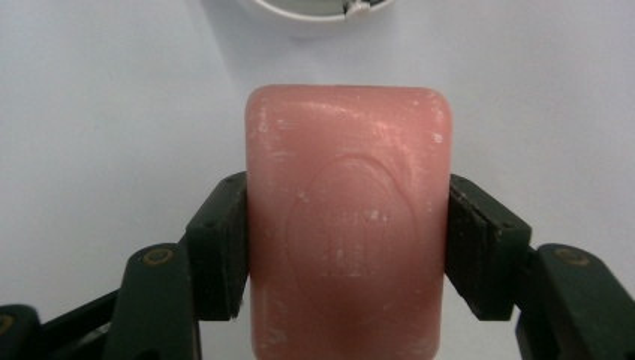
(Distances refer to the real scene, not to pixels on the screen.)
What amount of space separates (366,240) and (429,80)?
124mm

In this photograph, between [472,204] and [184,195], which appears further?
[184,195]

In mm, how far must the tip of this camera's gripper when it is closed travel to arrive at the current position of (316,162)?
45

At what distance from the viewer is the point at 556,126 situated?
0.552ft

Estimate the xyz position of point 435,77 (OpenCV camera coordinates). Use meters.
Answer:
(0.060, -0.052, 0.166)

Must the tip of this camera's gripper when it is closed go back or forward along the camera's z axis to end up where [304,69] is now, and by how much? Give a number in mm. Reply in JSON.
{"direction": "forward", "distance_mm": 53}

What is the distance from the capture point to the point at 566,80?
0.550ft

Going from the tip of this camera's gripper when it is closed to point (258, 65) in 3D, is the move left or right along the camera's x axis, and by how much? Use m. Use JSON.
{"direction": "left", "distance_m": 0.038}

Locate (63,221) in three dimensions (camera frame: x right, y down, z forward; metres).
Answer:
(-0.130, 0.021, 0.165)

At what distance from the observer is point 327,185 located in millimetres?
69

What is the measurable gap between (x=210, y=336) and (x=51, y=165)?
0.119 m

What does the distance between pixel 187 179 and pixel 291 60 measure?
80mm

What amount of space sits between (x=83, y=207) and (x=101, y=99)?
5.6cm

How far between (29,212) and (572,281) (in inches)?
8.68

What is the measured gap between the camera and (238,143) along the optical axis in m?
0.166

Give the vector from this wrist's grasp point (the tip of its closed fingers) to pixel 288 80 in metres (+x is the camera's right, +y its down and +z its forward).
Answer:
(-0.023, -0.057, 0.053)

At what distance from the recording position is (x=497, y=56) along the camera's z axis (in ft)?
0.547

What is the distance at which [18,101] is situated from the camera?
0.163m

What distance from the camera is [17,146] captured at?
0.164 meters

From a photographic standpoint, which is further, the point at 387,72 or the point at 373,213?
the point at 387,72

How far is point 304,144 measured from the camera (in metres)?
0.069

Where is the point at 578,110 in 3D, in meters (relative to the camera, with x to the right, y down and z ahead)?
(0.136, -0.036, 0.168)

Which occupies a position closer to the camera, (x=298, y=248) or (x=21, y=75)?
(x=298, y=248)

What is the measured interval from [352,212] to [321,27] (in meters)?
0.125

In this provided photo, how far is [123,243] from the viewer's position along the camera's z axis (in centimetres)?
16.7
